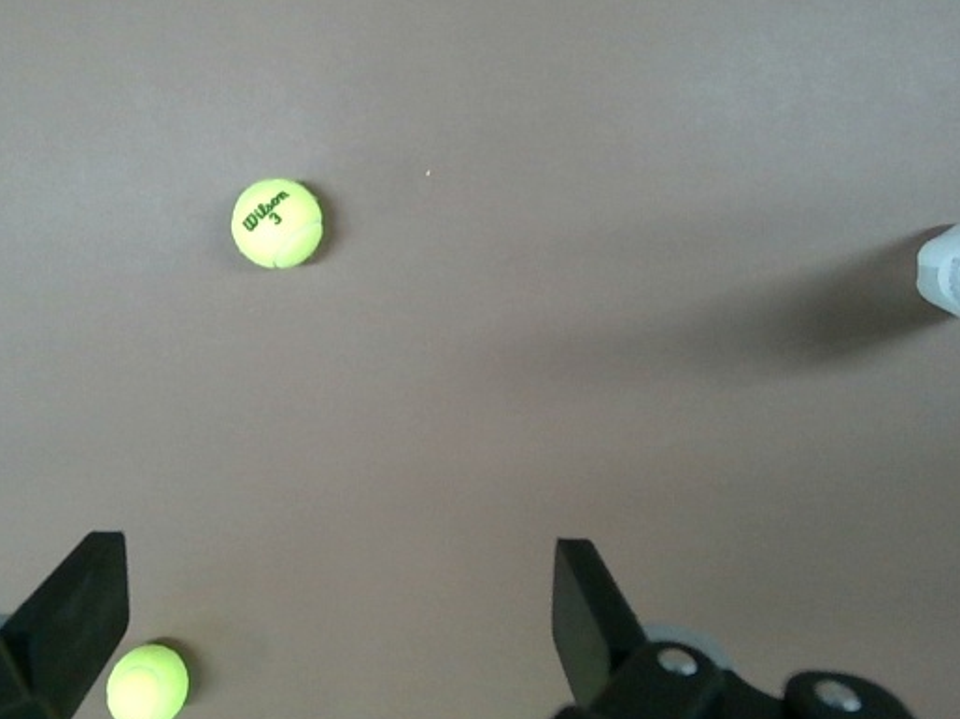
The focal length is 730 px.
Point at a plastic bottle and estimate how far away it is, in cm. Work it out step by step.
Position in the image: (947, 260)
Edges: (947, 230), (947, 310)
Span in the image = 310 - 230 = 80 px
Actual span: about 6.2 cm
Depth = focal length * actual span / span in the image = 730 * 6.2 / 80 = 56.6 cm
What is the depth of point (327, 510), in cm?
62.5
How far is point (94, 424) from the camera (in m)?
0.63
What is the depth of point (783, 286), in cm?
57.4
